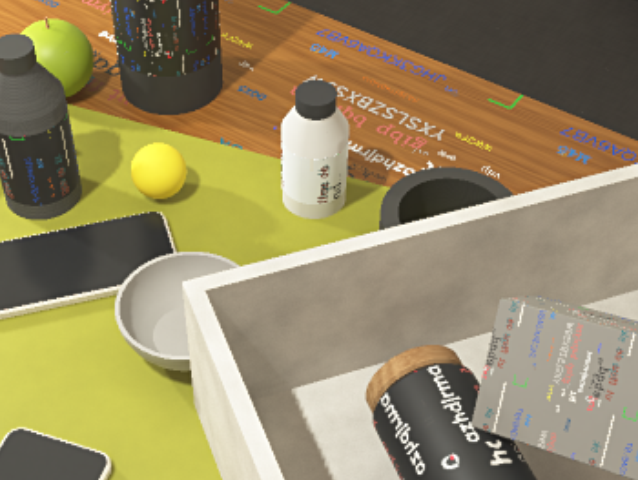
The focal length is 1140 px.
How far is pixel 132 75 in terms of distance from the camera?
0.940m

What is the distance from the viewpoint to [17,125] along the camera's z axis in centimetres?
79.9

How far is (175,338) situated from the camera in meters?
0.779

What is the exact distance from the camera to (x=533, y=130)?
949 mm

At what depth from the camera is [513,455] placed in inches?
25.30

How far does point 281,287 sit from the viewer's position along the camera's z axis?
0.677 m

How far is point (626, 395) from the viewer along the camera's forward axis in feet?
1.990

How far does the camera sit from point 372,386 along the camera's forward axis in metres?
0.695
